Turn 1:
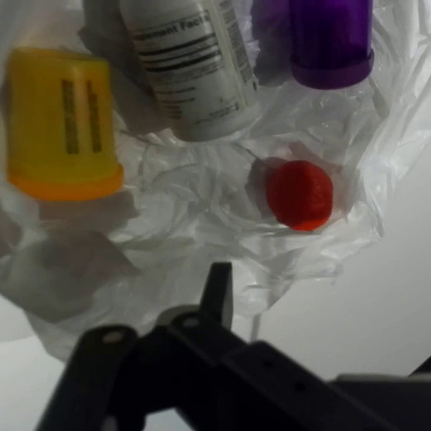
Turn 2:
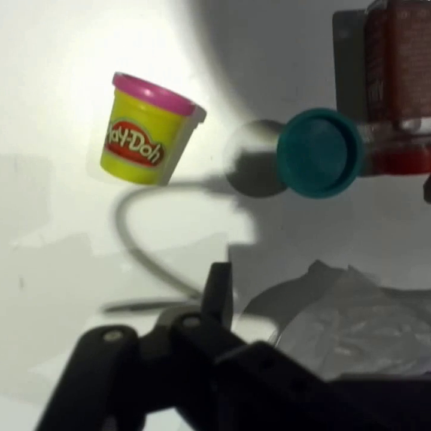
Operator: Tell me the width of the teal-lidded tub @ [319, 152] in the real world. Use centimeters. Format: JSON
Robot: {"answer_cm": 4.9}
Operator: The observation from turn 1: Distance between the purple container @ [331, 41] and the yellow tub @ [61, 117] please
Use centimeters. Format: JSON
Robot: {"answer_cm": 13.5}
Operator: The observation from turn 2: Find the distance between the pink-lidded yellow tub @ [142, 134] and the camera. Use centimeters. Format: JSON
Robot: {"answer_cm": 25.2}
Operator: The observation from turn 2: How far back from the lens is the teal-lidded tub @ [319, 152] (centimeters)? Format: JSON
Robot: {"answer_cm": 25.4}
